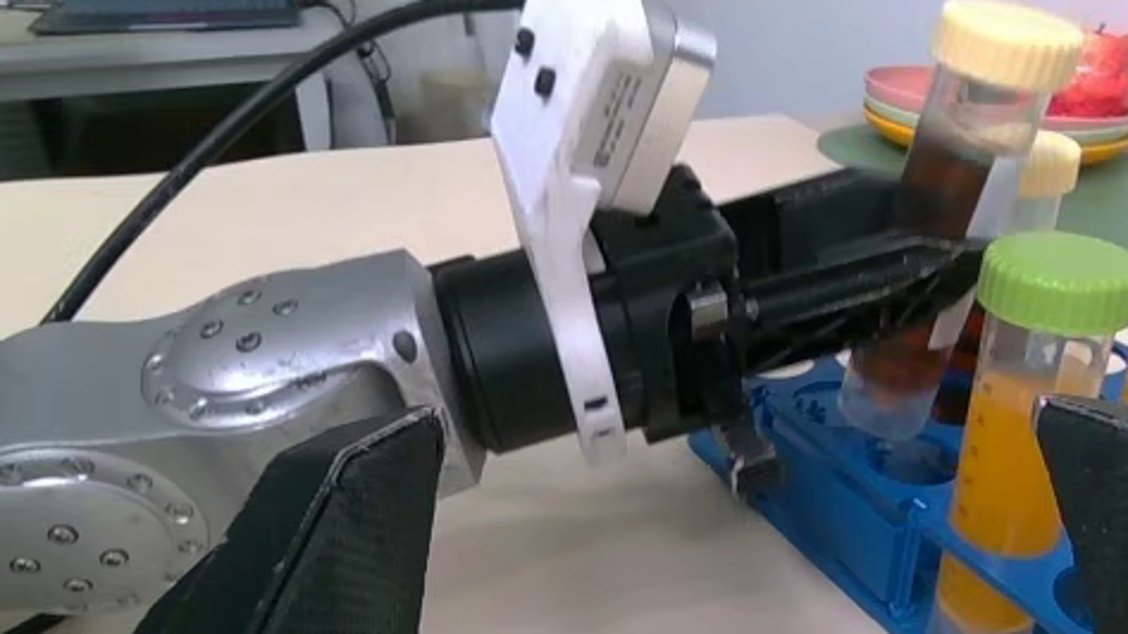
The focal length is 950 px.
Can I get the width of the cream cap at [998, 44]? About 3.2 cm, judging by the image.
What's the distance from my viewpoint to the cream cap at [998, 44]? Roughly 20.9 cm.
